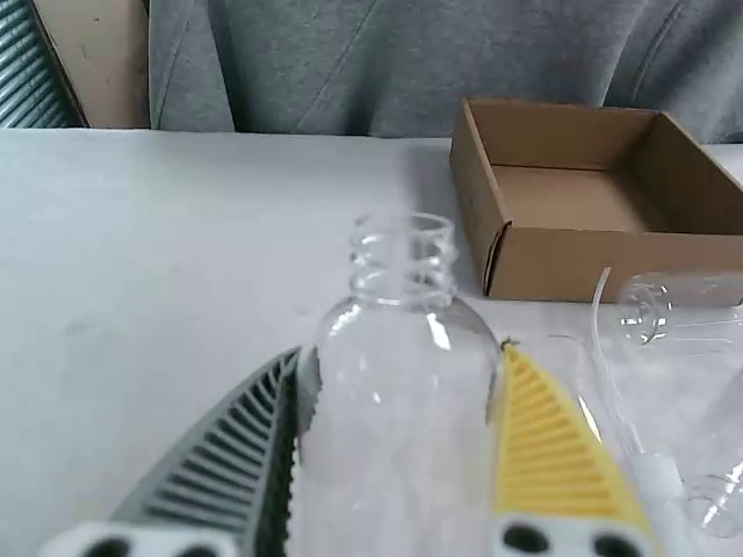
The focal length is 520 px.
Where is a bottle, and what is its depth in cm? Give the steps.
Pixel: (396, 377)
Edges: (297, 383), (492, 388)
Span in the image = sqrt((492 - 297)**2 + (388 - 383)**2) = 195 px
Real span ~ 4.4 cm
Depth = focal length * real span / span in the image = 520 * 4.4 / 195 = 11.7 cm
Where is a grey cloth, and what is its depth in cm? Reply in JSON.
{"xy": [290, 66], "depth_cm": 43.8}
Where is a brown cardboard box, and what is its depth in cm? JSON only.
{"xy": [571, 192], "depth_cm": 42.4}
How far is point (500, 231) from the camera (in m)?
0.290
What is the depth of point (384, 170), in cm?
42.7
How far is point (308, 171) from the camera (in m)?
0.424
